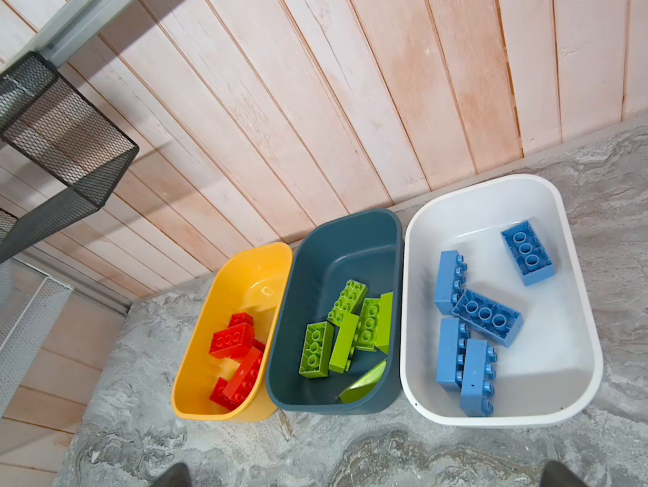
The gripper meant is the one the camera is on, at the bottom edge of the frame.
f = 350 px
from the fingertips, is the light blue lego located at [453, 335] under 10 centimeters away
Write 1 for yes and 0 for no.

0

For alignment with the skewed blue lego located at [450, 282], what lateral step should the arm take? Tell me briefly.

About 9.0 centimeters to the right, I think.

How far do the fingertips need to slide left or right to match up with the white tub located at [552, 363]? Tell me briefly.

About 17.7 centimeters to the right, I think.

Suppose you drive the end effector forward by 58 centimeters. Would you still come up short of the skewed blue lego located at [450, 282]? Write 1 for yes and 0 for no.

0

